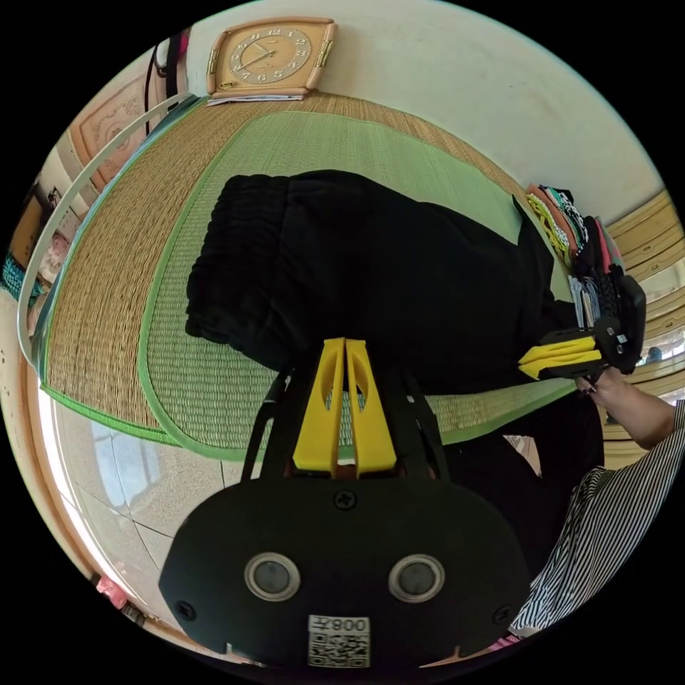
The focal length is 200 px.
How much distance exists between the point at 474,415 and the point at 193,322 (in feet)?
1.220

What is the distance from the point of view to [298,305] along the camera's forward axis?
0.613ft

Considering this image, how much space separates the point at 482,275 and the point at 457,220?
0.110m

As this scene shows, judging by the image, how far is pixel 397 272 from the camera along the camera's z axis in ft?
0.781

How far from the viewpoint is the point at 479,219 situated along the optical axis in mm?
399

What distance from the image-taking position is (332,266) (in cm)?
20.5

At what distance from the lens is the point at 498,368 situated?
27.9cm

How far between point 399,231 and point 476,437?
0.315 m

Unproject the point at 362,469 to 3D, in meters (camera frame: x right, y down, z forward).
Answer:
(0.005, 0.041, 0.062)

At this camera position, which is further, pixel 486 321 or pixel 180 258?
pixel 486 321

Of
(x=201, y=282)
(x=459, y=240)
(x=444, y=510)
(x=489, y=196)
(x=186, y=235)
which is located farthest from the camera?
(x=489, y=196)

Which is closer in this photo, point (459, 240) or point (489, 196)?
point (459, 240)

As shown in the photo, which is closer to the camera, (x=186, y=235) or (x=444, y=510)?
(x=444, y=510)

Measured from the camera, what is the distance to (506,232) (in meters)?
0.432

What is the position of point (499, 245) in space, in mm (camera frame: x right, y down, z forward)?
(300, -204, 298)

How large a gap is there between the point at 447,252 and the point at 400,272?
102 mm

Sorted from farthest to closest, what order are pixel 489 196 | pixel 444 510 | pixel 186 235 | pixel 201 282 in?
pixel 489 196, pixel 186 235, pixel 201 282, pixel 444 510

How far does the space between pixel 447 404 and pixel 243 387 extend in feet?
0.826

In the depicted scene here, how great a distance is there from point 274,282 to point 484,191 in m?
0.752

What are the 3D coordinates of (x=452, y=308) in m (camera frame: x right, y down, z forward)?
(0.146, -0.057, 0.256)

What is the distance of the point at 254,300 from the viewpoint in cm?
16.8

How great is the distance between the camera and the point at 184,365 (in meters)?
0.183

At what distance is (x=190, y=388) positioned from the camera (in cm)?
18.1
